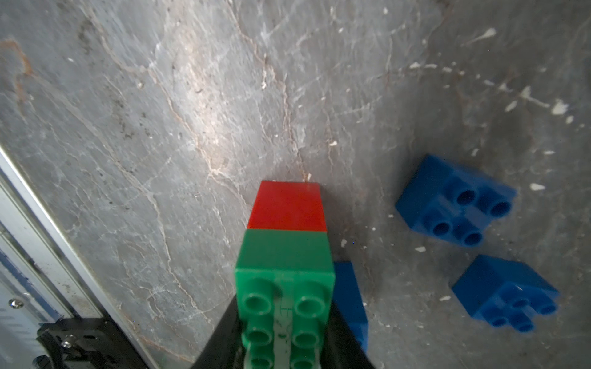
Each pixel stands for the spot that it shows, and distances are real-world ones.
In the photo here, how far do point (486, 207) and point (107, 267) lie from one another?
0.234 meters

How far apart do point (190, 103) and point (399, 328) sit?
205 mm

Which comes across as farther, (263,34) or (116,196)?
(116,196)

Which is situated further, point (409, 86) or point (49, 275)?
point (49, 275)

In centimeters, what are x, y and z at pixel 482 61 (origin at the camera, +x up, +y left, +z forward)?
(4.7, -8.1, 8.5)

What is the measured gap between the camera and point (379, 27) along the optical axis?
8.2cm

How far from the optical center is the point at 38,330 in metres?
0.182

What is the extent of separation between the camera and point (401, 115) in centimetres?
9.6

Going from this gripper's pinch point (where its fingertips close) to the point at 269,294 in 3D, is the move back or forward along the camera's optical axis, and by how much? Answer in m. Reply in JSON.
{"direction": "back", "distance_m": 0.033}

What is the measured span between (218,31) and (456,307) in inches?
8.50

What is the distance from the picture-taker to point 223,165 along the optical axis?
0.113m

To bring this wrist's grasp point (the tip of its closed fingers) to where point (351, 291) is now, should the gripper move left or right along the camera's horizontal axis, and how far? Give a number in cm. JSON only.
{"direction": "right", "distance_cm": 3.8}

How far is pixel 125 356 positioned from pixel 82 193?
173 millimetres

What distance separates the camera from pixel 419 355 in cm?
17.5

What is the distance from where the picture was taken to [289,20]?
8.3cm

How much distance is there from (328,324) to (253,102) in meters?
0.089

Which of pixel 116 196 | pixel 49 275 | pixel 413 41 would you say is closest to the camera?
pixel 413 41

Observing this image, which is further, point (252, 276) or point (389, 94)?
point (389, 94)

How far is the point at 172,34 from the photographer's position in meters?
0.088

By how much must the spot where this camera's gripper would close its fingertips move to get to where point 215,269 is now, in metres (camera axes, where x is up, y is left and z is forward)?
(-0.006, 0.049, 0.053)

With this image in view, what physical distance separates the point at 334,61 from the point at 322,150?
0.037 metres

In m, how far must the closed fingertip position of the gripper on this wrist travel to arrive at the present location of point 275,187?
0.051

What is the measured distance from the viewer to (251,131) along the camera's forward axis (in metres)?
0.104

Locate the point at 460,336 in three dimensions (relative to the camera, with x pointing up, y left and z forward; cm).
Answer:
(-11.0, -13.7, 16.1)

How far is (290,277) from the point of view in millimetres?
62

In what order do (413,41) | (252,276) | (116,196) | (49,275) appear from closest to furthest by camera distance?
1. (252,276)
2. (413,41)
3. (116,196)
4. (49,275)

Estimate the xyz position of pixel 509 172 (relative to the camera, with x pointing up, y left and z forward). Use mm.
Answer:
(6, -113, 104)
